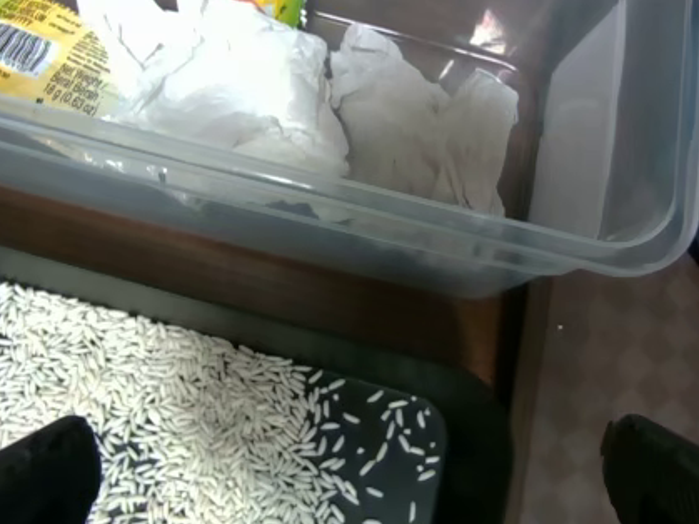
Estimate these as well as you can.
Report the depth value at the surface at <324, 379>. [cm] Round it. Write numbers in words.
Answer:
Twenty centimetres.
Is the surface at <234, 271> at less than 10 centimetres from the camera? Write 1 for yes and 0 for no.
Answer:
0
depth of the surface at <157, 247>
[cm] Round it. Write numbers in words.
Answer:
Twenty-one centimetres.
So how far away from us is the surface at <431, 302> in this picture? [cm] Round it. Write numbers in words.
Answer:
Twenty-two centimetres.
What's the range from the camera to the surface at <679, 421>? [cm] Round it. Write numbers in words.
Answer:
Twenty-one centimetres.
